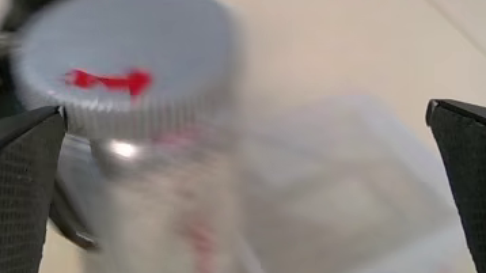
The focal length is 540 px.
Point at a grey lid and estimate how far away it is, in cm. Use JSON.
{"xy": [137, 59], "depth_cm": 11.8}
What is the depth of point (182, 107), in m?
0.110
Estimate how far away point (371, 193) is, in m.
0.305
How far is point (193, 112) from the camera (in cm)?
11.2
